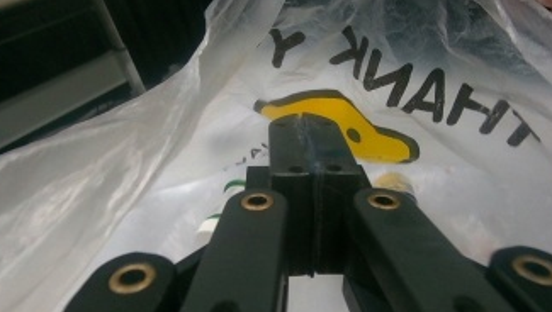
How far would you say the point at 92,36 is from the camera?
163.7 cm

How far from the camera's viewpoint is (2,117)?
4.642 ft

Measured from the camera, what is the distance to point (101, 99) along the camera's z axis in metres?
1.704

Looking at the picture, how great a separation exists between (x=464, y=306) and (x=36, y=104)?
177.3cm

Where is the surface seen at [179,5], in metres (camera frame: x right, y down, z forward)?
(-0.433, -0.672, 1.677)

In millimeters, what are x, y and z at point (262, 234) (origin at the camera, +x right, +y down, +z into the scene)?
(-2, 15, 67)

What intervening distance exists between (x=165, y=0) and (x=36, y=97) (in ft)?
2.206

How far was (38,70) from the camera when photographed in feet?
4.951

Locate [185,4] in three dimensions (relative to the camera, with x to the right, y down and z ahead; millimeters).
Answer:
(-395, -667, 1646)

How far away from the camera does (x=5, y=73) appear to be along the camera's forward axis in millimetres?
1431

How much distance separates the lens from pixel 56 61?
5.103 feet

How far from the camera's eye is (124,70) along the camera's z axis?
1715mm

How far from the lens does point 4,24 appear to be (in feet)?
2.982

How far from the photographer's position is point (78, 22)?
1584mm
